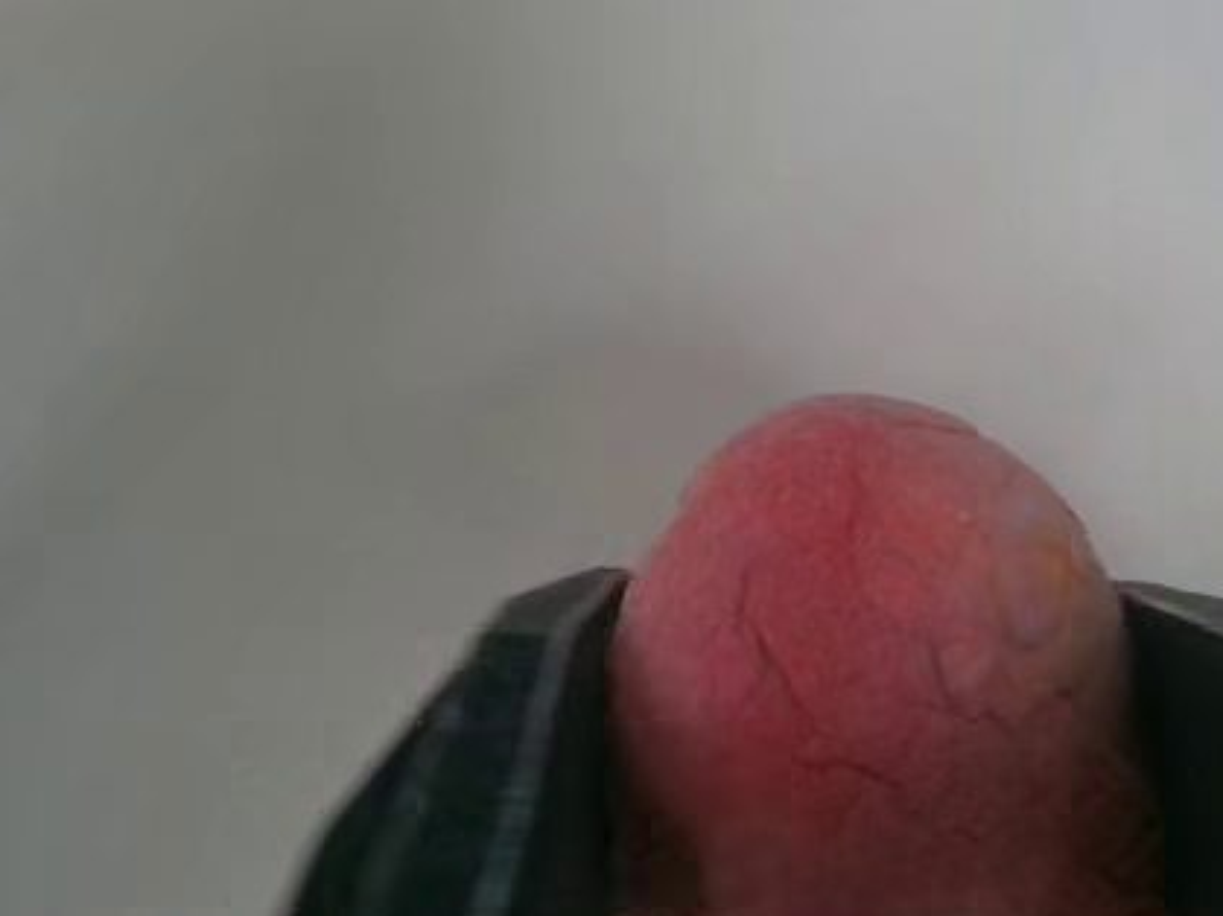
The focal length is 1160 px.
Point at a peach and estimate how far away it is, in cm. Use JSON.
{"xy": [891, 829], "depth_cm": 7.2}
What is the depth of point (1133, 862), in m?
0.08
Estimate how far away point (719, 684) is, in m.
0.07
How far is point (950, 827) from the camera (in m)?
0.07
